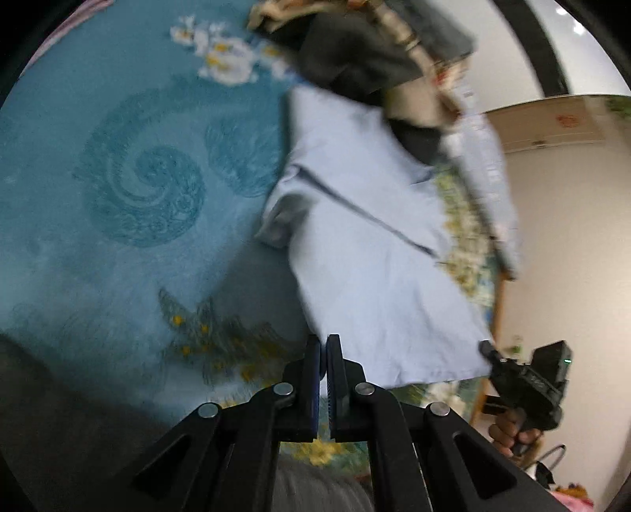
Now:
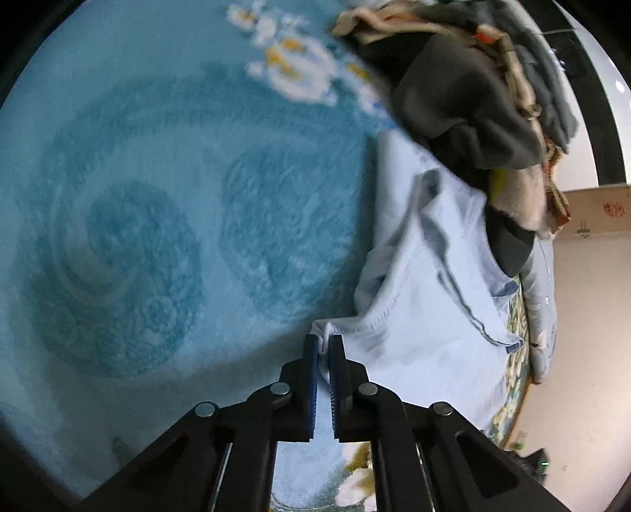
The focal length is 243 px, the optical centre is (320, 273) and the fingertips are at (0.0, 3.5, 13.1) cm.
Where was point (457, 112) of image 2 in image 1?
[344, 60]
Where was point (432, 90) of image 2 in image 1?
[322, 50]
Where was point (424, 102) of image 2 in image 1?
[318, 60]
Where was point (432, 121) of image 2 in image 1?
[327, 71]
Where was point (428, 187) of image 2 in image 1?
[325, 115]
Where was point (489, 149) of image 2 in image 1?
[375, 77]
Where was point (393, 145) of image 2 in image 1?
[297, 96]
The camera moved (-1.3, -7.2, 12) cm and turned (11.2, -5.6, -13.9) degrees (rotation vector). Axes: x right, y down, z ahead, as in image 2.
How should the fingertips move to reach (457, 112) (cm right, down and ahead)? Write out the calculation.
Match in image 1: (344, 60)
Lens distortion: too large to triangulate
Depth by eye ≈ 17.5 cm
Right of the camera ≈ 13.8 cm
Down from the camera ≈ -16.3 cm
From the fingertips = (right, down, depth) − fingertips = (13.8, -16.3, 17.5) − (0.0, 3.5, 13.1) = (13.8, -19.8, 4.4) cm
Between the fingers? no
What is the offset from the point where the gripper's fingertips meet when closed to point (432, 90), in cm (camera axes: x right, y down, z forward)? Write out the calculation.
Match in image 1: (322, 50)
Lens distortion: too large to triangulate
Depth by eye ≈ 17.0 cm
Right of the camera ≈ 11.1 cm
Down from the camera ≈ -18.1 cm
From the fingertips = (right, down, depth) − fingertips = (11.1, -18.1, 17.0) − (0.0, 3.5, 13.1) = (11.1, -21.6, 3.9) cm
Between the fingers? no
